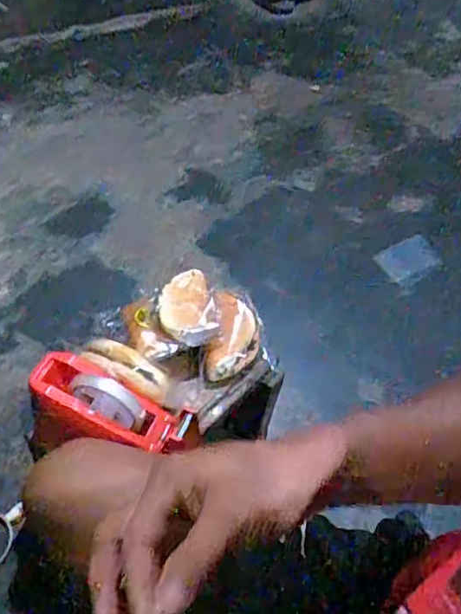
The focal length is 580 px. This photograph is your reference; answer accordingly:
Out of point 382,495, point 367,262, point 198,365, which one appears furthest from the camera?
point 367,262

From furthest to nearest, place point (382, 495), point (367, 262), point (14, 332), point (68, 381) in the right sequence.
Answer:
point (14, 332)
point (367, 262)
point (68, 381)
point (382, 495)

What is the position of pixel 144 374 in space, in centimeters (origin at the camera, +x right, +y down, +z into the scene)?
(-10.4, 8.1, 70.4)

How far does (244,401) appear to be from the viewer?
2.583ft

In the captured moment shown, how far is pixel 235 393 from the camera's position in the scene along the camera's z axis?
78.2cm

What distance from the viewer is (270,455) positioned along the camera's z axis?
33.5 cm

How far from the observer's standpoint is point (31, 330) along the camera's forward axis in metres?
1.147

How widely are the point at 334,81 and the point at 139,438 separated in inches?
18.08

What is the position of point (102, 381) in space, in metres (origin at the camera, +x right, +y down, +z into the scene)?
(-0.145, 0.084, 0.662)

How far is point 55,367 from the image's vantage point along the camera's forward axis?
664mm

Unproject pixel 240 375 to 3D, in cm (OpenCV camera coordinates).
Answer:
(1.3, 9.2, 78.5)

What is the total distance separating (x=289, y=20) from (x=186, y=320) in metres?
0.404

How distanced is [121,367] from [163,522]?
1.295ft

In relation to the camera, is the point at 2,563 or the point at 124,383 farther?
the point at 2,563

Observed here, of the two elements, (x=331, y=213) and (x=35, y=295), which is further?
(x=35, y=295)

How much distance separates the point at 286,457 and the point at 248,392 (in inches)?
17.57

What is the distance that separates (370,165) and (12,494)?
0.726 metres

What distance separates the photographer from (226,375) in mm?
783

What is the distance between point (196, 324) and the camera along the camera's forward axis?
2.546ft

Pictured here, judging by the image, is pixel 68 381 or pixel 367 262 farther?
pixel 367 262

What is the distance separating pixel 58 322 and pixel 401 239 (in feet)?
2.312

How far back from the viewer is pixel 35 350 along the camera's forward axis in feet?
3.561

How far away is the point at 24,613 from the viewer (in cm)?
80.5
